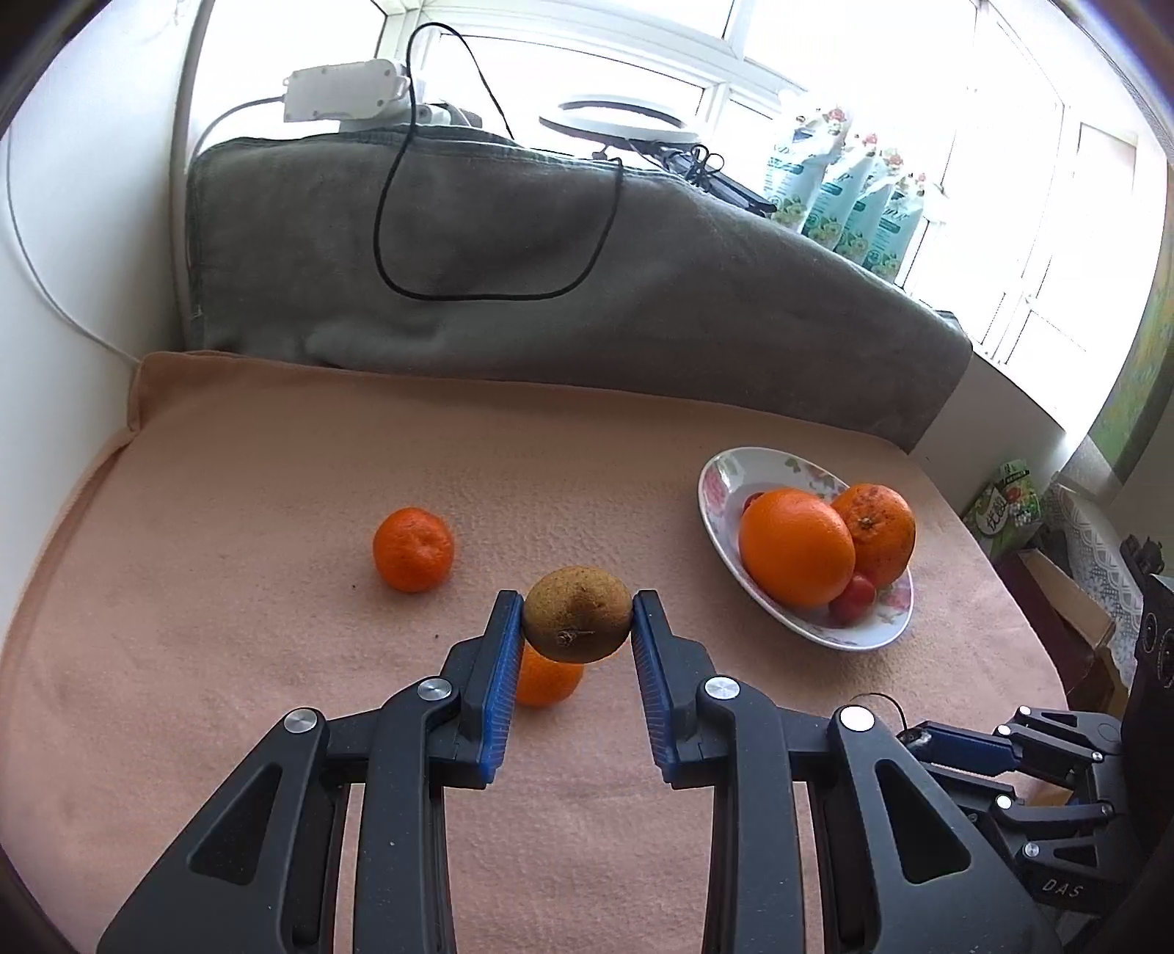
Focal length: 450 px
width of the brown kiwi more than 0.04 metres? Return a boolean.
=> false
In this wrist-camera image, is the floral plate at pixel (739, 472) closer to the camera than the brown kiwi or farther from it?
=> farther
